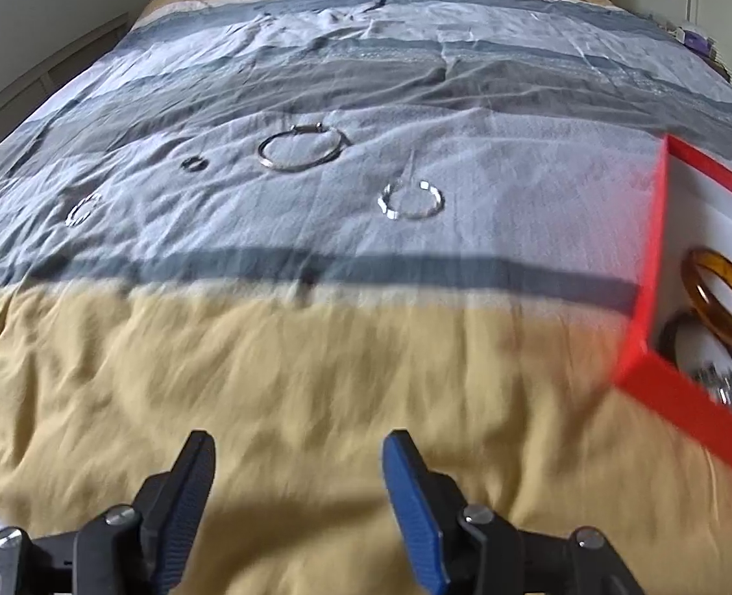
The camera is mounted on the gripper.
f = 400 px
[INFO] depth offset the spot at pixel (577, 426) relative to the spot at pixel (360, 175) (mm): -115
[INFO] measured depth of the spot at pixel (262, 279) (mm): 212
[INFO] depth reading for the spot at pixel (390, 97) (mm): 345
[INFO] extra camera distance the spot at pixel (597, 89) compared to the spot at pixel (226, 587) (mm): 242
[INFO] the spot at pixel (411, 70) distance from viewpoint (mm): 394
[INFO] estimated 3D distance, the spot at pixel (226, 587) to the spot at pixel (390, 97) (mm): 385
